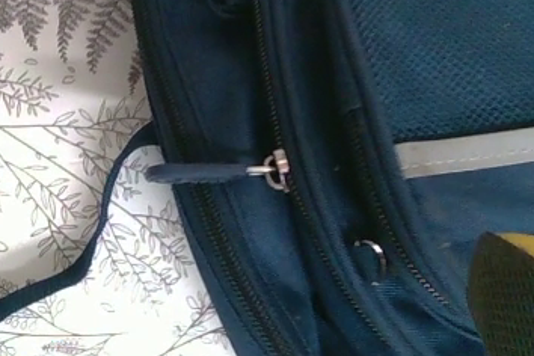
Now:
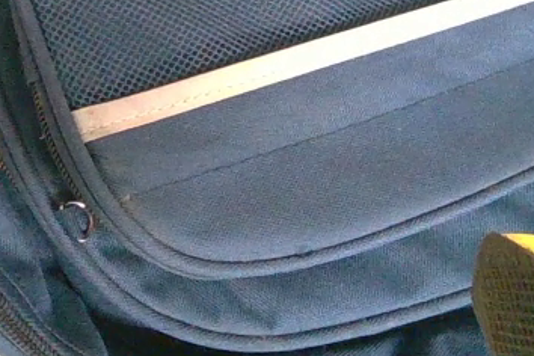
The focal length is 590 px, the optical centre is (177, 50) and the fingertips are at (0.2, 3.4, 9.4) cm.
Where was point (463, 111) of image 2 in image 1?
out of view
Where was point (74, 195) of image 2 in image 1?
[371, 233]
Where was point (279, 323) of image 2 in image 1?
out of view
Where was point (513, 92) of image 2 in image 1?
out of view
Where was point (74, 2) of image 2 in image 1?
[398, 35]
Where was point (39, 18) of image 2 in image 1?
[365, 46]
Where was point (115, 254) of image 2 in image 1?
[404, 305]
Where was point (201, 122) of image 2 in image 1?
[524, 180]
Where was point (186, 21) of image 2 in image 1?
[509, 71]
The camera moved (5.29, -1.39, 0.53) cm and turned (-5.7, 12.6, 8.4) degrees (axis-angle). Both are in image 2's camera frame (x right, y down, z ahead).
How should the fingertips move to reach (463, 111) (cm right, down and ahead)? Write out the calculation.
Match in image 1: out of view, so can't triangulate
Estimated depth ≈ 19.2 cm
Right of the camera = (x − centre x) × depth ÷ focal length = (463 − 177) × 19.2 ÷ 590 = 9.3 cm
Down from the camera = (y − centre y) × depth ÷ focal length = (111 − 50) × 19.2 ÷ 590 = 2.0 cm
From the fingertips = (right, down, depth) − fingertips = (9.3, 2.0, 19.2) − (0.2, 3.4, 9.4) = (9.1, -1.4, 9.8) cm
Would the fingertips close on that exact spot? no
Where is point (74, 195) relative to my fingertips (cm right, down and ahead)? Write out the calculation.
Match in image 1: (371, 233)
Lens distortion: small
Corrected for the turn = (371, 233) rotated by (5.7, -12.6, -8.4) degrees = (251, 144)
Shift in x = 251 − 74 = 177 px
Pixels from centre = 251 − 177 = 74 px
Depth = (focal length × move right − pixels from centre × move ahead) ÷ shift = (590 × 5.29 − 74 × 0.53) ÷ 177 = (3121.1 − 39.22) ÷ 177 = 3081.88 ÷ 177 = 17.4 cm
Right of the camera = (x − centre x) × depth ÷ focal length = (74 − 177) × 17.4 ÷ 590 = -3.0 cm
Down from the camera = (y − centre y) × depth ÷ focal length = (195 − 50) × 17.4 ÷ 590 = 4.3 cm
From the fingertips = (right, down, depth) − fingertips = (-3.0, 4.3, 17.4) − (0.2, 3.4, 9.4) = (-3.2, 0.9, 8.0) cm
Would the fingertips close on that exact spot? no
